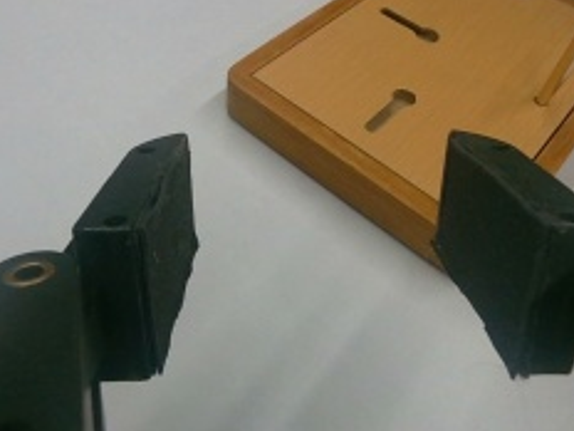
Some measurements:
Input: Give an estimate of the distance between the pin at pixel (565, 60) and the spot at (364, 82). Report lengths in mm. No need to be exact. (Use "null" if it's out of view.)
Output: 81 millimetres
